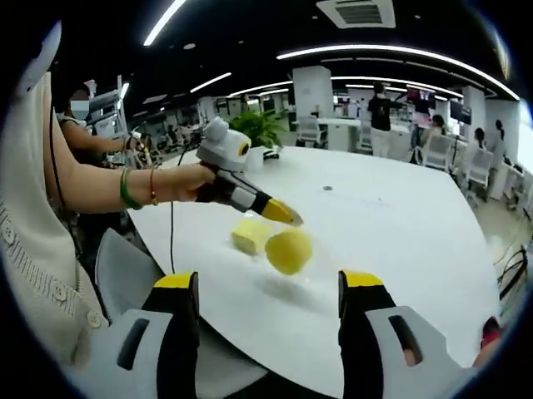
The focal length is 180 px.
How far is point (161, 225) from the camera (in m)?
0.560
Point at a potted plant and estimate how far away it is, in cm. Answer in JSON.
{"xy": [260, 126], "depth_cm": 82.2}
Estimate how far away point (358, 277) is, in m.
0.085
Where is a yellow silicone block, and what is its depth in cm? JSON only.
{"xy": [251, 236], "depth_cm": 41.0}
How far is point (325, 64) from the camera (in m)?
4.273
